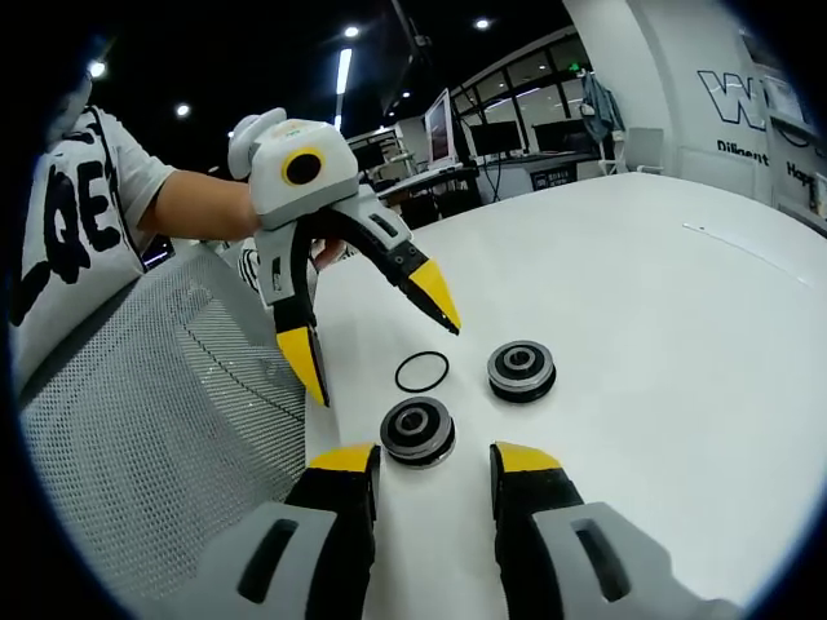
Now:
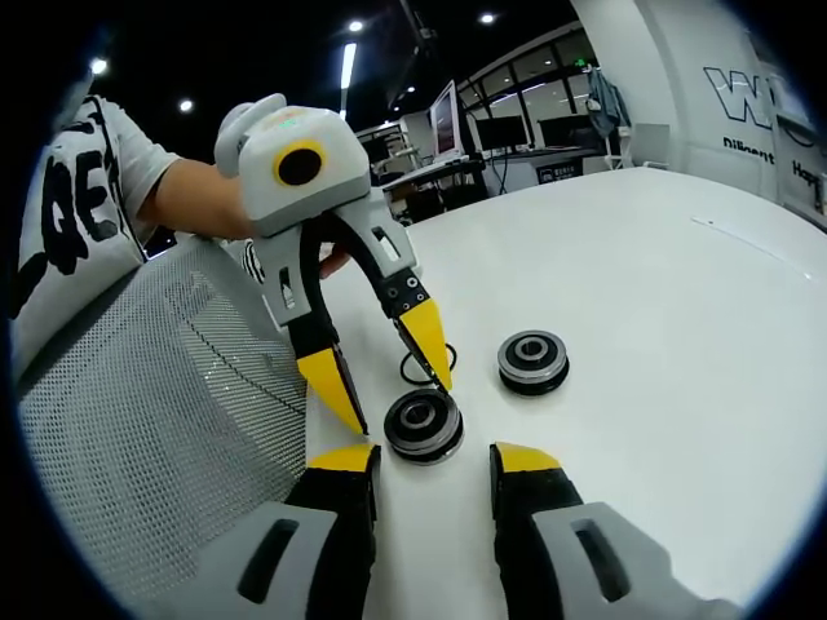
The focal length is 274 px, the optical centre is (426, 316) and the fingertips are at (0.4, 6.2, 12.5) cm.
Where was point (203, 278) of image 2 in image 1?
[200, 286]
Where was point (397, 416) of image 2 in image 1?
[392, 422]
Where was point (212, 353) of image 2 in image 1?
[213, 361]
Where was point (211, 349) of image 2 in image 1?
[212, 358]
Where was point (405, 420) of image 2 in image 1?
[399, 426]
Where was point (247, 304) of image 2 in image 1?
[243, 311]
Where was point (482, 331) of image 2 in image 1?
[475, 338]
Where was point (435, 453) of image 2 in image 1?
[429, 457]
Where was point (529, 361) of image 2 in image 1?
[517, 370]
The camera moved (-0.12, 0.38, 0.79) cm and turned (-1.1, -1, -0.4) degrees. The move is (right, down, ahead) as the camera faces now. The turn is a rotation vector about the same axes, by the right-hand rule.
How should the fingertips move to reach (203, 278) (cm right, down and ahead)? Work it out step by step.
Match in image 1: (200, 286)
Lens distortion: too large to triangulate
Estimated depth: about 20.1 cm
Right of the camera: about -21.9 cm
Down from the camera: about -3.8 cm
Offset = (right, down, depth) - fingertips = (-21.9, -3.8, 20.1) - (0.4, 6.2, 12.5) = (-22.3, -10.0, 7.6) cm
Would the fingertips close on that exact spot? no
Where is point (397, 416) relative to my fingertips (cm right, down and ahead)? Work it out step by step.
Match in image 1: (392, 422)
Lens distortion: small
With the camera's turn undone = (392, 422) rotated by (1.1, 1, 0.4) degrees = (396, 416)
Disparity in x = 396 - 397 = -1 px, too small to triangulate
Estimated depth: about 14.4 cm
Right of the camera: about -1.6 cm
Down from the camera: about 5.5 cm
Offset = (right, down, depth) - fingertips = (-1.6, 5.5, 14.4) - (0.4, 6.2, 12.5) = (-2.0, -0.7, 1.9) cm
Would the fingertips close on that exact spot? no
